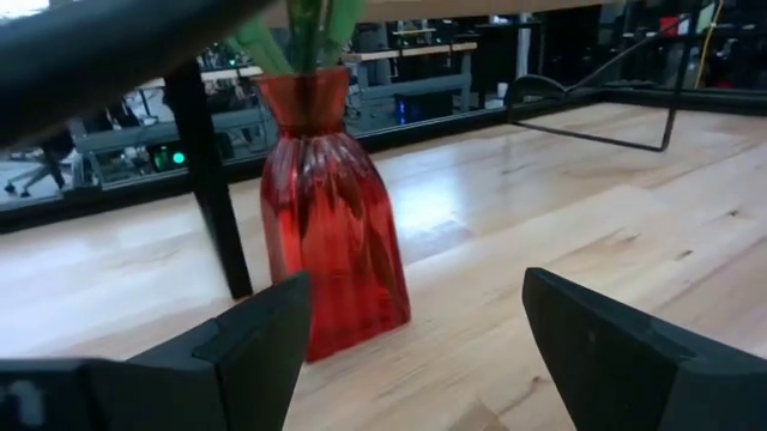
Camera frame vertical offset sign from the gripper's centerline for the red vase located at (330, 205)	Up
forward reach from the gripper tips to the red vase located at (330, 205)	0.04m
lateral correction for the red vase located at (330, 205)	Left
